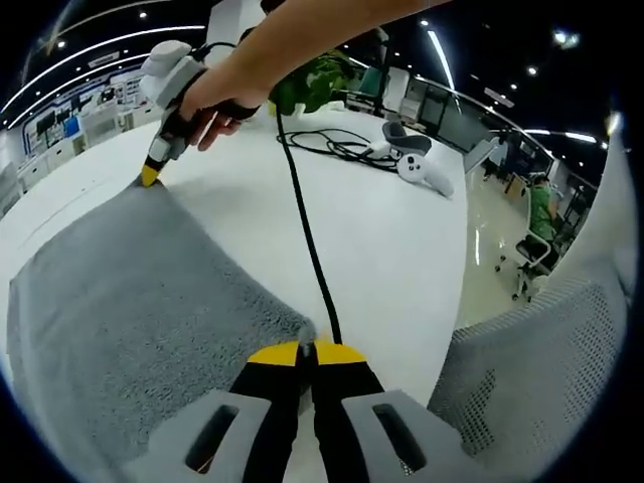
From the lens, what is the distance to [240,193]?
26.8 centimetres

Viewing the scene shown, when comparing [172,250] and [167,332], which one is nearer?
[167,332]

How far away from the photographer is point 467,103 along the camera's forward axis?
12.528 ft

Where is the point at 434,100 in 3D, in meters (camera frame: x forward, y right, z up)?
(4.354, 3.415, 4.188)

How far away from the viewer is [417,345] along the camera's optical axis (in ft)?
0.487

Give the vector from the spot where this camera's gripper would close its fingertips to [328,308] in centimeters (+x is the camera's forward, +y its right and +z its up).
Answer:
(4.1, 1.3, 0.0)

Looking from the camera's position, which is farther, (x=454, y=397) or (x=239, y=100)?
(x=239, y=100)

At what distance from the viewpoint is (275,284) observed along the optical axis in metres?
0.175

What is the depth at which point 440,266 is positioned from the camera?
22.7 cm

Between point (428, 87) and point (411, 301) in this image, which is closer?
point (411, 301)

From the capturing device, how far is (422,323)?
0.542ft

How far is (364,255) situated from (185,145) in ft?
0.854

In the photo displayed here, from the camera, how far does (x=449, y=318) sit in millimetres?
172

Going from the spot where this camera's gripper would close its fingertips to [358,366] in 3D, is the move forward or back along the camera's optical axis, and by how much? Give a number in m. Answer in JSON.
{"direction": "back", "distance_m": 0.042}

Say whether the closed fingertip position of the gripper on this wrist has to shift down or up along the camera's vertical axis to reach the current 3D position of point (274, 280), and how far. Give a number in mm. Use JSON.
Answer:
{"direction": "up", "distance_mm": 21}

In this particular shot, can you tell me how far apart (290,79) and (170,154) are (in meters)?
0.384

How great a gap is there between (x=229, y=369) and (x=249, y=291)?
6.0cm

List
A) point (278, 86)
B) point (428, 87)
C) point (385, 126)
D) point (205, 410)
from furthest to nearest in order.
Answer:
point (428, 87), point (385, 126), point (278, 86), point (205, 410)

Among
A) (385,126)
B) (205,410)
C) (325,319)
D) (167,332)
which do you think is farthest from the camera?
(385,126)

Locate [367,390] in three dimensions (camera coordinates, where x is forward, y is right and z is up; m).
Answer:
(0.065, 0.020, -0.054)

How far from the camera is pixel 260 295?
0.146 m

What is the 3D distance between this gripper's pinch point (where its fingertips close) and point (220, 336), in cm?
5.9

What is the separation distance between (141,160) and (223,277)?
16.82 inches

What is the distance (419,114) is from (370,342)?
685.4cm

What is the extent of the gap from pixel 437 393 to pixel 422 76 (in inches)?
275.91

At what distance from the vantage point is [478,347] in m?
0.131

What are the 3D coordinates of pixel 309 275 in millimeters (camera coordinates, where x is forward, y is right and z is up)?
(188, -5, -26)
